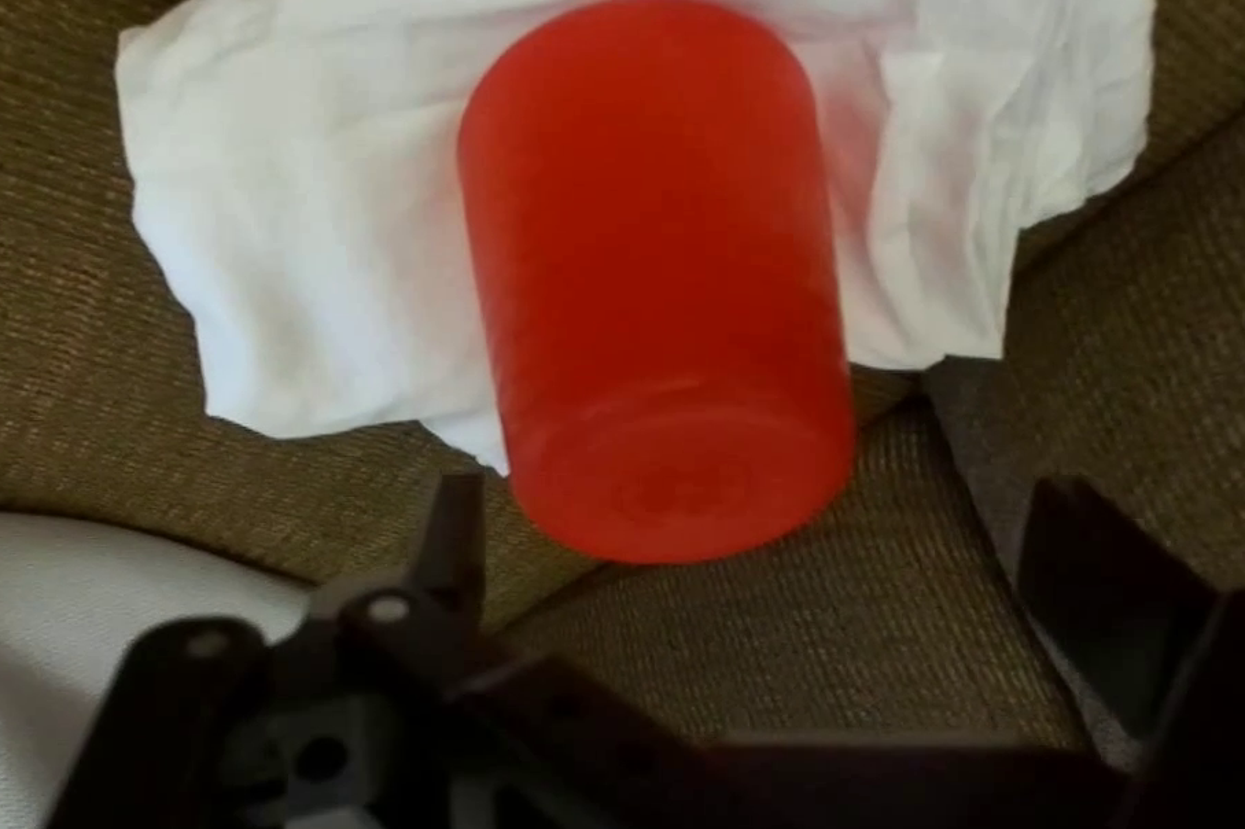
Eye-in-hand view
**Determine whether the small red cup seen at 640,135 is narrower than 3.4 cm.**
no

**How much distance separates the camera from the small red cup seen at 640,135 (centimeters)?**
15.9 cm

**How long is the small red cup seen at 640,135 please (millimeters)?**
96 mm

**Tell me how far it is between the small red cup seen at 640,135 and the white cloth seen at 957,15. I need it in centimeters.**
6.4 cm

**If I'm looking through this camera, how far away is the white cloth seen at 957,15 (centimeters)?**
17.5 cm

